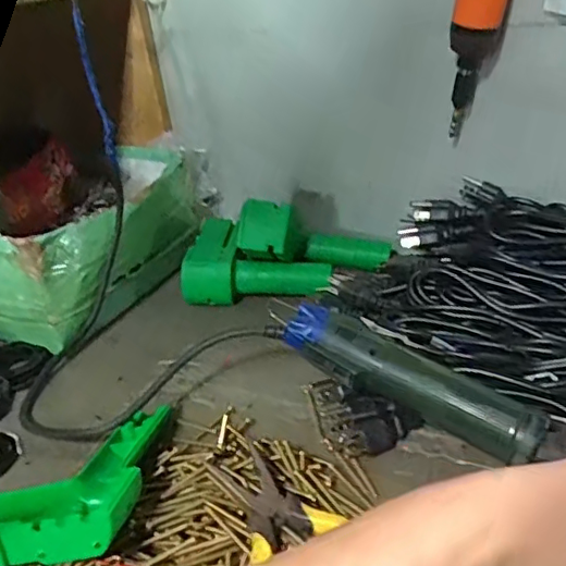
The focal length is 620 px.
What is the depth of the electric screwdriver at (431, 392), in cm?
44.4
